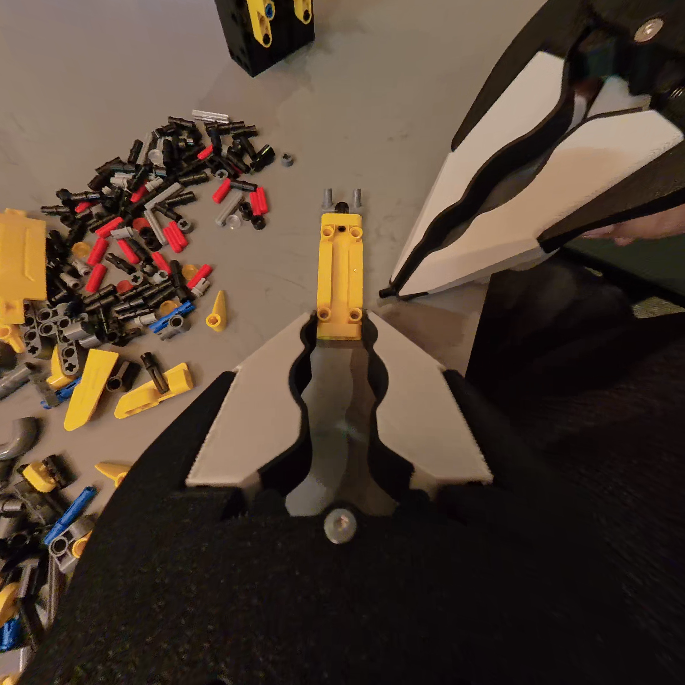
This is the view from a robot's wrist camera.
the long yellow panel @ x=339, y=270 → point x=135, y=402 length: 12 cm
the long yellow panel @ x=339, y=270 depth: 16 cm
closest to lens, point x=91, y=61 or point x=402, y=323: point x=402, y=323
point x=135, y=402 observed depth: 14 cm
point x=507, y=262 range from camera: 12 cm
